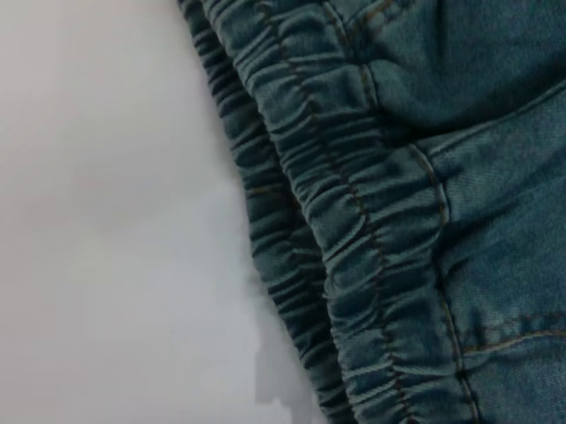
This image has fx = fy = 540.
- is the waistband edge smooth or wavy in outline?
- Wavy and scrunched
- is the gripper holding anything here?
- No gripper visible in view
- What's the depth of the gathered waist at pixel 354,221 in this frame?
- Roughly 18.2 centimetres.
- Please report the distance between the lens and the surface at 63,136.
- Roughly 21.9 centimetres.
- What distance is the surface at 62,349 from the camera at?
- Roughly 21.7 centimetres.
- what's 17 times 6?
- 102
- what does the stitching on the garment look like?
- Brownish thread runs in lines along the bunched band and the seams.
